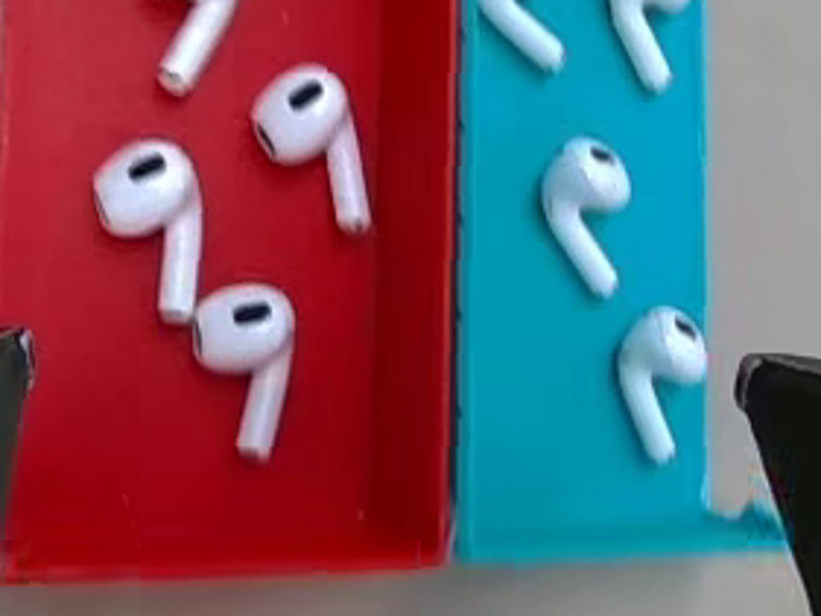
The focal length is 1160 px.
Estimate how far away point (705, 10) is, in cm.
25.0
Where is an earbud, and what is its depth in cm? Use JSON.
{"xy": [305, 115], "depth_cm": 20.5}
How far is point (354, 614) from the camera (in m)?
0.22
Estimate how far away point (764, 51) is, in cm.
25.5
